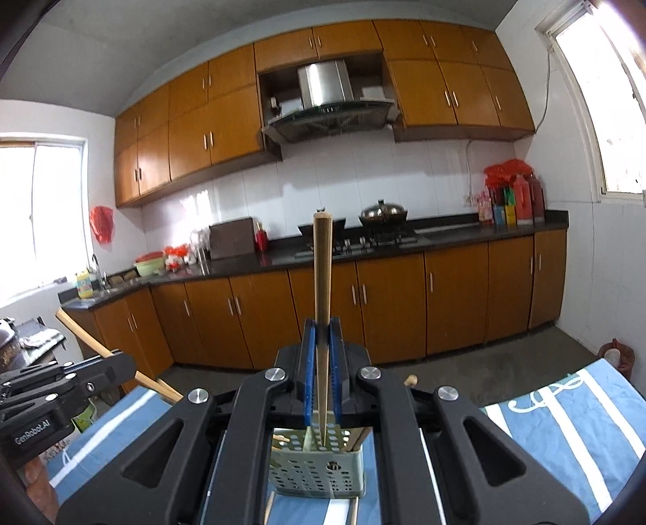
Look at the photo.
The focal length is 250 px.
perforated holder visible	true
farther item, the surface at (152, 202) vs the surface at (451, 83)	the surface at (152, 202)
